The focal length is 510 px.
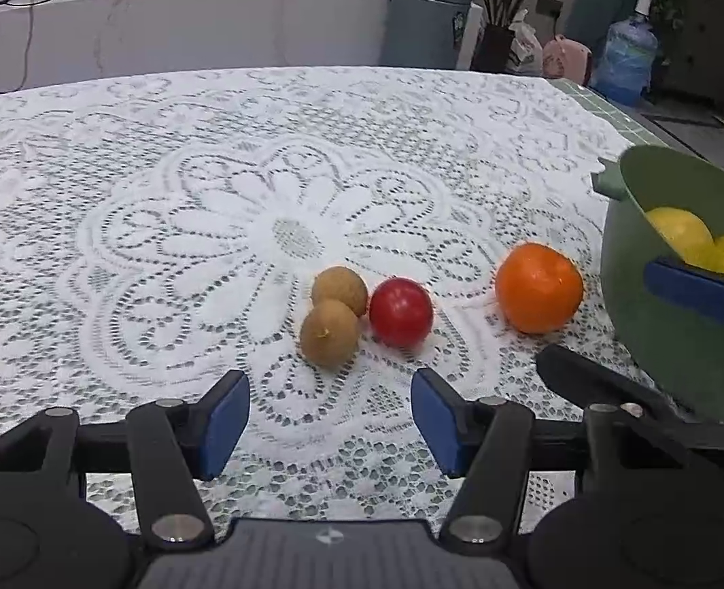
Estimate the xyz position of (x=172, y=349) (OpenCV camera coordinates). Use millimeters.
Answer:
(-84, 25, 214)

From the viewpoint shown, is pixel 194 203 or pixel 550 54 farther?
pixel 550 54

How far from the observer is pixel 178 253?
25.8 cm

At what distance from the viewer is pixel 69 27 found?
1.104 meters

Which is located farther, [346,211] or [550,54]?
[550,54]

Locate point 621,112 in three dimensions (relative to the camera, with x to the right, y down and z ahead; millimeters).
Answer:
(367, -246, 610)

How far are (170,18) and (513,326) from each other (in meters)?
1.414

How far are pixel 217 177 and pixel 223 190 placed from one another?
0.053 ft

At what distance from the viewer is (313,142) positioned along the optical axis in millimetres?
372

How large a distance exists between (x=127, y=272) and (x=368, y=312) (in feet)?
0.412

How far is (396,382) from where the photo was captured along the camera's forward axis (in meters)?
0.224

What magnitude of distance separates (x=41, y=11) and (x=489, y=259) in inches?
55.95

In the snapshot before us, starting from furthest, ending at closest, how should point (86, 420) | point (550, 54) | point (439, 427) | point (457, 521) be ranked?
point (550, 54), point (86, 420), point (439, 427), point (457, 521)

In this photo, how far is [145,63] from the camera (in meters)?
1.288

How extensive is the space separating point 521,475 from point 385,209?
26.0 cm

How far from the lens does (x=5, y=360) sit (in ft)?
0.613

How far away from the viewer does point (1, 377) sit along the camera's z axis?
0.180m

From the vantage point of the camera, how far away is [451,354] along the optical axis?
241mm

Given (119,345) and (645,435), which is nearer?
(645,435)

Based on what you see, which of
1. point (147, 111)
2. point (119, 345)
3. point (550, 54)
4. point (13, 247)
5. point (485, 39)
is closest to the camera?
point (119, 345)

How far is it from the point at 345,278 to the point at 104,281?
0.122m

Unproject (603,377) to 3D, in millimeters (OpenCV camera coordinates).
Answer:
(79, 28, 151)

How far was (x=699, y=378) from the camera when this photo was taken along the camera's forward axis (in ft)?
0.672
